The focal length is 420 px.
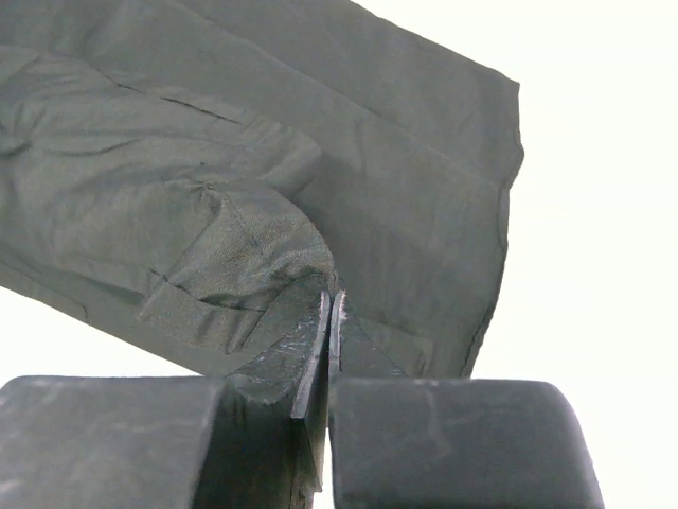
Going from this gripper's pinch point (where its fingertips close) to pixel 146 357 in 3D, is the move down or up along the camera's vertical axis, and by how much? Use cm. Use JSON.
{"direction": "down", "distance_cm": 6.2}

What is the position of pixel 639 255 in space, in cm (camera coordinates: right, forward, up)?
(31.3, 44.3, -0.3)

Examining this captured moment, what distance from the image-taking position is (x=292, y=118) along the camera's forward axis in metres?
0.37

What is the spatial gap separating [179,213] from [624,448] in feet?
1.53

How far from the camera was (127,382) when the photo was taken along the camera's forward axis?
0.03m

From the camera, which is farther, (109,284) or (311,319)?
(109,284)

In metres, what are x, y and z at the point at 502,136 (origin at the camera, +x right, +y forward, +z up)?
(0.156, 0.416, 0.117)

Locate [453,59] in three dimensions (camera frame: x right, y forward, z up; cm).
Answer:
(10.6, 41.2, 19.2)

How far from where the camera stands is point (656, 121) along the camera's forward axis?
468 mm

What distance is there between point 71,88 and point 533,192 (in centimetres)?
41.6

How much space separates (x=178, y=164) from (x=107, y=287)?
11.1cm

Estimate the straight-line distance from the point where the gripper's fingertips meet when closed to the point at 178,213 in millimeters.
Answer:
167

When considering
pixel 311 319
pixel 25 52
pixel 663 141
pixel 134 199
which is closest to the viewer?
pixel 311 319

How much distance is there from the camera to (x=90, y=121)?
30.2cm

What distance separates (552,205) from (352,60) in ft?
0.80

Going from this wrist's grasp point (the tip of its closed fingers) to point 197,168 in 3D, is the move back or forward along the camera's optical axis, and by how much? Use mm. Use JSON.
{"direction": "forward", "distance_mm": 142}

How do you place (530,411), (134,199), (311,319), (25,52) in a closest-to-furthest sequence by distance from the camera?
(530,411) → (311,319) → (134,199) → (25,52)

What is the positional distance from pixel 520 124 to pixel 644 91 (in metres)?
0.17

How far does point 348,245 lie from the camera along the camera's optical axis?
0.36 meters

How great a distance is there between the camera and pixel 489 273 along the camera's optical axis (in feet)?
1.30

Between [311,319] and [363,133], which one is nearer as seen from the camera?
[311,319]

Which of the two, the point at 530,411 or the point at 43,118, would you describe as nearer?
the point at 530,411

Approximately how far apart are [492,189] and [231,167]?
0.25 m

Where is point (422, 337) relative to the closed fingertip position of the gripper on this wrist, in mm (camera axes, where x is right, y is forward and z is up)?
(72, 223, -58)

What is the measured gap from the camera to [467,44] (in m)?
0.42

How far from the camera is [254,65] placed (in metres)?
0.36

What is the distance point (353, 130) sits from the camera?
37.8 centimetres
